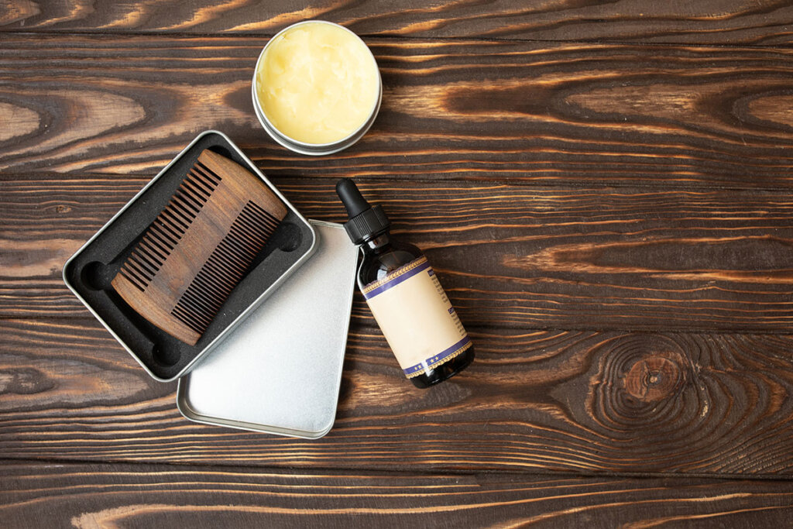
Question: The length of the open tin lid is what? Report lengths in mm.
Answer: 112 millimetres end to end.

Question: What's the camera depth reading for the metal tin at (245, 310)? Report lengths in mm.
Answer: Somewhere near 364 millimetres.

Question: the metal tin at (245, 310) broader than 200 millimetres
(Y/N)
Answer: N.

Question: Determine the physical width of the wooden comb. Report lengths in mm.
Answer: It measures about 50 millimetres.

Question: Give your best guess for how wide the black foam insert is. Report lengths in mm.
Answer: Close to 79 millimetres.

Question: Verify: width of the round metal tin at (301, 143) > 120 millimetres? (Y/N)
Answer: N.

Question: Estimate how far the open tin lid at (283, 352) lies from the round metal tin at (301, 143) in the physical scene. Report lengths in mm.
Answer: About 106 millimetres, straight-line.

